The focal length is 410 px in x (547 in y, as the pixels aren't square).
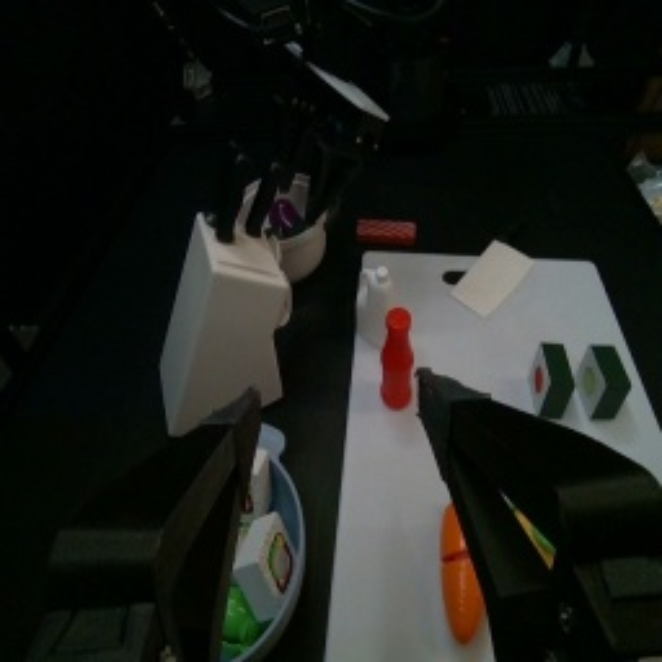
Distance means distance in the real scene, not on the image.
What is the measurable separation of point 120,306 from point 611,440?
55.4 cm

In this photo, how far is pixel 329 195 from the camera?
1.213 ft

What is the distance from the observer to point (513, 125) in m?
0.684

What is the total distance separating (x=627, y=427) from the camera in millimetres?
368

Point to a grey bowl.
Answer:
[293,510]

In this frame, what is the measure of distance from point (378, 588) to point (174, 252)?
17.08 inches

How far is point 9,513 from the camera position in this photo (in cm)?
37.6

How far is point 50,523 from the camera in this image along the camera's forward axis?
0.366 m

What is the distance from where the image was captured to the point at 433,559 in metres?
0.316

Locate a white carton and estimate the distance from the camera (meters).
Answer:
(223, 324), 0.338 meters

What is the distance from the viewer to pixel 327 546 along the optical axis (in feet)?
1.082

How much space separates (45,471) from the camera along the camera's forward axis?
1.299 ft

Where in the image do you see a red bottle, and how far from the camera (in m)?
(396, 360), 0.367 m

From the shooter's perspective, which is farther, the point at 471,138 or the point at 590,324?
the point at 471,138

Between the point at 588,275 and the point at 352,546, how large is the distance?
37.4 cm

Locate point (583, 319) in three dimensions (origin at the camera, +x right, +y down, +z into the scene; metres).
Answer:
(0.277, -0.012, 0.444)

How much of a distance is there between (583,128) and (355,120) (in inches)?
21.09

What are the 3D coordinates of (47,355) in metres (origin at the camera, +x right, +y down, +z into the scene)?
(-0.342, 0.019, 0.483)

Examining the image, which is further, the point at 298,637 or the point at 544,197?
the point at 544,197

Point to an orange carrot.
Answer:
[459,577]

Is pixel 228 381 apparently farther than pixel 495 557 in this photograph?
Yes

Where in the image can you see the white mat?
[456,440]
